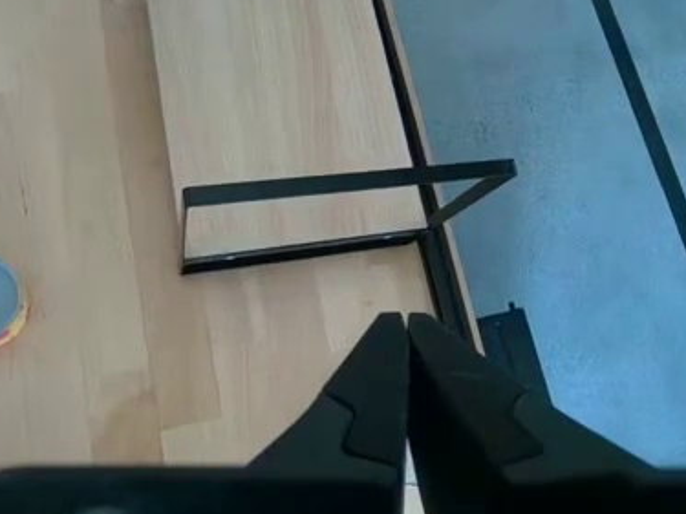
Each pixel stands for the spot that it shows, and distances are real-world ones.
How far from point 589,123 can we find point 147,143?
1573 mm

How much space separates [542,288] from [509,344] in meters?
0.674

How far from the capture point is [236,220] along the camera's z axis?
1.476ft

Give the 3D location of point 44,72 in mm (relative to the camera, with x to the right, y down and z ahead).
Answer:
(-247, -153, 480)

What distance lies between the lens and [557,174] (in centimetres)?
166.5

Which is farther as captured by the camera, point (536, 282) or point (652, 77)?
point (652, 77)

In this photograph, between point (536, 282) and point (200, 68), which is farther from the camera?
point (536, 282)

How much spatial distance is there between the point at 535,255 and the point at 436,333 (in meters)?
1.568

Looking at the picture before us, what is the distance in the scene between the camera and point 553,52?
5.838 ft

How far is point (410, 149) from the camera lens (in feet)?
1.714

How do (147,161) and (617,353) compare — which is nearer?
(147,161)

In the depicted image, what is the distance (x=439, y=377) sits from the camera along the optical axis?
7.7 centimetres

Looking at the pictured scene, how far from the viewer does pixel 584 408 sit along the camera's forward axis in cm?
150.7

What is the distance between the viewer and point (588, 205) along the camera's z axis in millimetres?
1667

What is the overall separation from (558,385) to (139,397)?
50.77 inches

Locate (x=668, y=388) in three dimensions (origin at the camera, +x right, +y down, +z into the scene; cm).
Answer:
(86.6, 35.0, 158.6)

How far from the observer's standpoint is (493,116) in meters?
1.656
